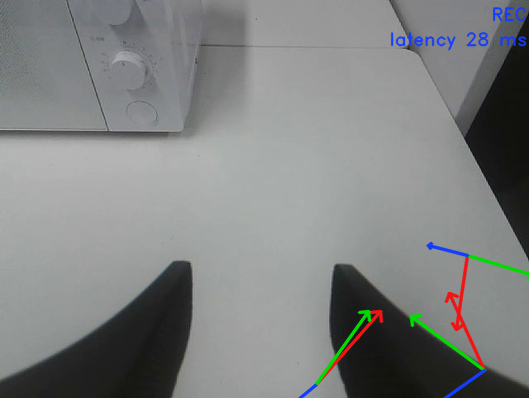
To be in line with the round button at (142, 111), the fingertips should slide 134 mm left.
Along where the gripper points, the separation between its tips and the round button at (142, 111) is 383 mm.
